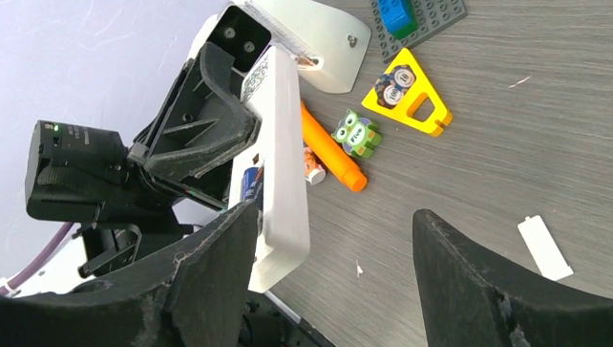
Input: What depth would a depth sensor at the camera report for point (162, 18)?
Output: 0.663 m.
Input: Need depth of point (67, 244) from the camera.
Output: 0.370 m.
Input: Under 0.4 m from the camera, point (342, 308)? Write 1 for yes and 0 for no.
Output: 0
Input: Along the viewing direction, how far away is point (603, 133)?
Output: 0.364 m.
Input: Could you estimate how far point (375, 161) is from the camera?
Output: 0.549 m.
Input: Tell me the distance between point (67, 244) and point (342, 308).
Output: 0.318 m.
